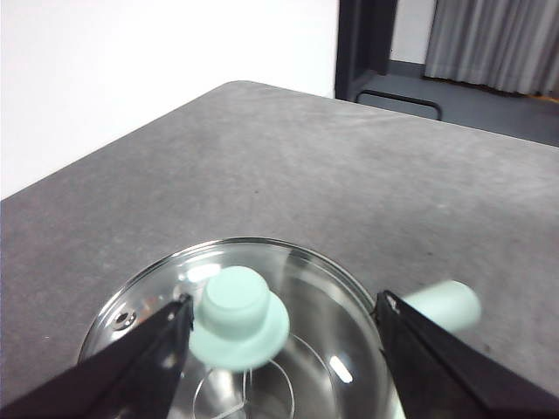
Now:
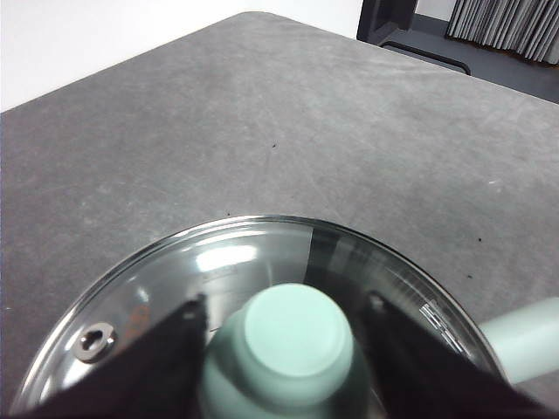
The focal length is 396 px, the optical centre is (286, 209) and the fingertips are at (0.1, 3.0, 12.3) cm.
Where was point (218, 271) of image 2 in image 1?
[204, 279]
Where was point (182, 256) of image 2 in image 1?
[177, 270]
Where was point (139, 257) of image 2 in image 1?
[147, 272]
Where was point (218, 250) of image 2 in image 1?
[202, 265]
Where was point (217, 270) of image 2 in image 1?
[202, 280]
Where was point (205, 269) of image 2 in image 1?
[194, 280]
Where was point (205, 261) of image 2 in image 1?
[193, 274]
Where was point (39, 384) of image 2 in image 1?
[94, 347]
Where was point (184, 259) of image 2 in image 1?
[179, 273]
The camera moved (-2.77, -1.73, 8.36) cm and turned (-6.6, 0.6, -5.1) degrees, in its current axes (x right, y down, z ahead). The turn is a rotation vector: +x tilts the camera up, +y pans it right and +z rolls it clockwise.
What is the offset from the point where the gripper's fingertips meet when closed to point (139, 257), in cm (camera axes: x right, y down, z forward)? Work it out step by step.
Match in image 1: (147, 272)
Lens distortion: small
With the camera's turn undone = (147, 272) rotated by (6.6, -0.6, 5.1) degrees = (141, 213)
Parallax in y = 213 - 257 = -44 px
Pixels from centre = 213 - 209 = 4 px
Depth = (focal length * move down - pixels from centre * move ahead) / parallax = (396 * (-1.73) - 4 * 8.36) / (-44) = (-685.08 - 33.44) / (-44) = -718.52 / (-44) = 16.3 cm
Right of the camera = (x - centre x) * depth / focal length = (139 - 286) * 16.3 / 396 = -6.1 cm
Down from the camera = (y - centre y) * depth / focal length = (257 - 209) * 16.3 / 396 = 2.0 cm
Offset = (right, down, depth) - fingertips = (-6.1, 2.0, 16.3) - (0.1, 3.0, 12.3) = (-6.2, -1.0, 4.0) cm
If I closed now, would that point be between the fingertips? no
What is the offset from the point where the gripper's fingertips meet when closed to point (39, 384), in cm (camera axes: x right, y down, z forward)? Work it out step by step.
Match in image 1: (94, 347)
Lens distortion: small
With the camera's turn undone = (94, 347) rotated by (6.6, -0.6, 5.1) degrees = (85, 281)
Parallax in y = 281 - 384 = -103 px
Pixels from centre = 281 - 209 = 72 px
Depth = (focal length * move down - pixels from centre * move ahead) / parallax = (396 * (-1.73) - 72 * 8.36) / (-103) = (-685.08 - 601.92) / (-103) = -1287 / (-103) = 12.5 cm
Right of the camera = (x - centre x) * depth / focal length = (39 - 286) * 12.5 / 396 = -7.8 cm
Down from the camera = (y - centre y) * depth / focal length = (384 - 209) * 12.5 / 396 = 5.5 cm
Offset = (right, down, depth) - fingertips = (-7.8, 5.5, 12.5) - (0.1, 3.0, 12.3) = (-7.9, 2.5, 0.2) cm
If I closed now, would that point be between the fingertips? no
